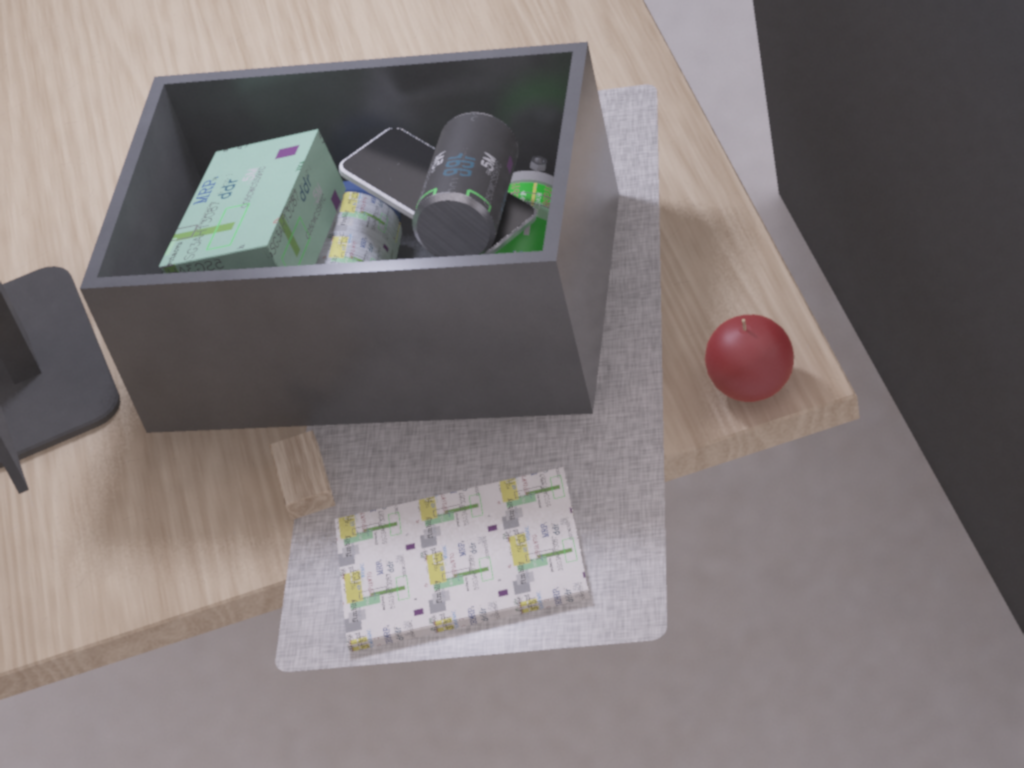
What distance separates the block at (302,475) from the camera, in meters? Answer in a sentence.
I'd say 1.71m.
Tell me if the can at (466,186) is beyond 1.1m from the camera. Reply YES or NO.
YES
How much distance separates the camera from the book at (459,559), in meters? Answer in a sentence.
It's about 1.64m away.
